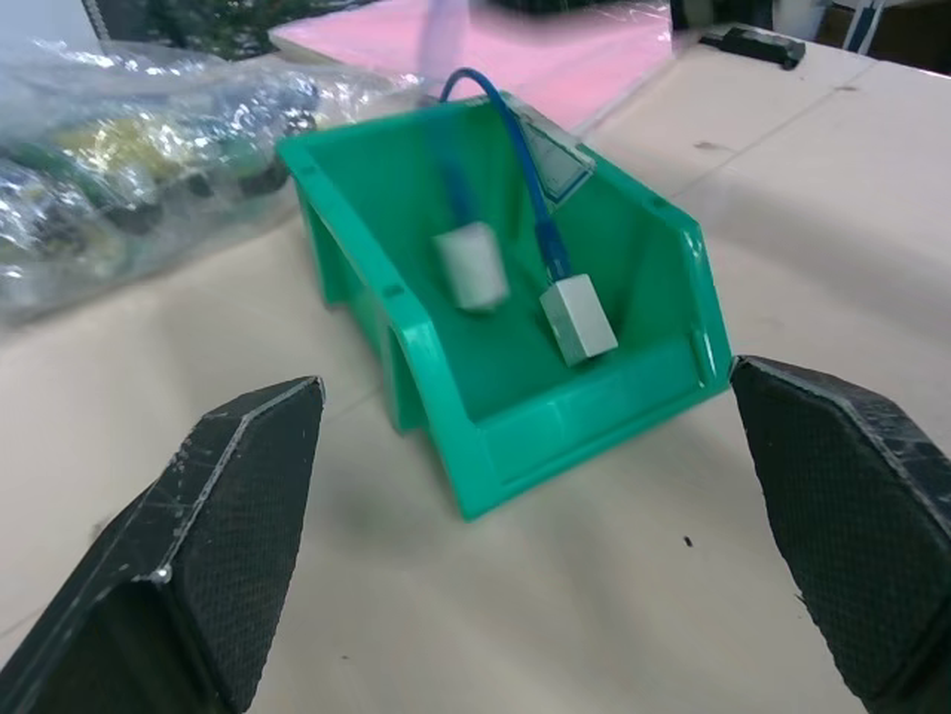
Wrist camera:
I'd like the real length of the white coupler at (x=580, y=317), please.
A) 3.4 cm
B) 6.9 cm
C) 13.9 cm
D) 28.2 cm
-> A
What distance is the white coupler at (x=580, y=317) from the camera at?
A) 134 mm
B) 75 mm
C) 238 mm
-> C
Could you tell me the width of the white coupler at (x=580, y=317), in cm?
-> 2.2 cm
